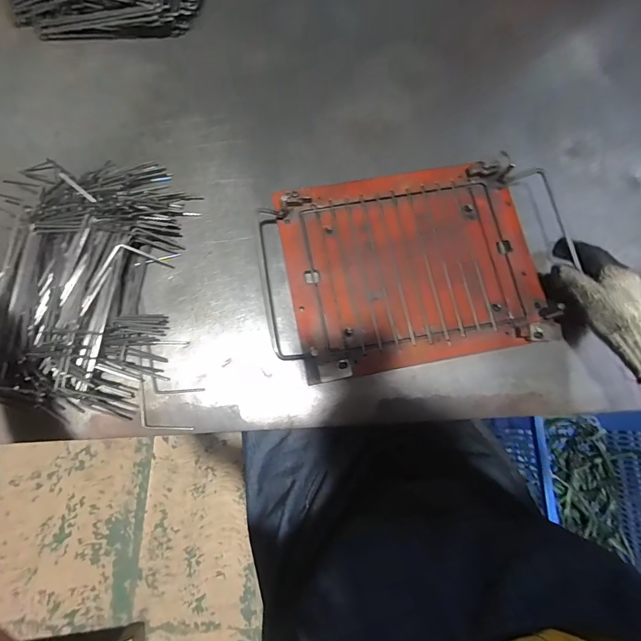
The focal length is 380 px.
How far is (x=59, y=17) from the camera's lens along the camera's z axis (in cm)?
53.2

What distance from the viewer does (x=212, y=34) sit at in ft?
1.771

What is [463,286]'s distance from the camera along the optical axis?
0.475m

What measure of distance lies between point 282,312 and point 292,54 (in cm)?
36.9

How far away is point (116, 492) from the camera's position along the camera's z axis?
1029 millimetres

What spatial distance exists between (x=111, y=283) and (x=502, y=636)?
45.1 centimetres

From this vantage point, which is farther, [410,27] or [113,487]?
[113,487]

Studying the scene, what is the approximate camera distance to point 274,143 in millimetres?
493

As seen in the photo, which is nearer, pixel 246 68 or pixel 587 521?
pixel 246 68

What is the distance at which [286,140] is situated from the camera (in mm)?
493

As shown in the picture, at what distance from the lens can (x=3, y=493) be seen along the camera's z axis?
990 millimetres

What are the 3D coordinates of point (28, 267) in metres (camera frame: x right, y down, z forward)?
(-0.338, -0.061, 0.417)

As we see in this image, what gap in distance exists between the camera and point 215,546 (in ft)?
3.317

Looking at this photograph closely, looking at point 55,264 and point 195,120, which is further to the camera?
point 195,120

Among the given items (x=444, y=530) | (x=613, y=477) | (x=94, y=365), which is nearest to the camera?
(x=444, y=530)

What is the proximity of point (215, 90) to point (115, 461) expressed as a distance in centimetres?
100.1

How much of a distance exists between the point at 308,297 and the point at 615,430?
3.806 feet

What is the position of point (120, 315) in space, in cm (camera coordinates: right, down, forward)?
(-23.1, -0.5, 42.2)

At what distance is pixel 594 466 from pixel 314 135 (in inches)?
48.75

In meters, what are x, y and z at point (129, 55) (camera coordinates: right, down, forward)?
(-0.274, -0.378, 0.530)

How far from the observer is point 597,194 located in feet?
1.775

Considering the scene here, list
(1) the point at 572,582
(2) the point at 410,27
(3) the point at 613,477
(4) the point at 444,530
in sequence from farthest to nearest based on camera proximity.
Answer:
(3) the point at 613,477 > (2) the point at 410,27 > (4) the point at 444,530 > (1) the point at 572,582

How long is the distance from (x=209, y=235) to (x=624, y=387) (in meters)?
0.541
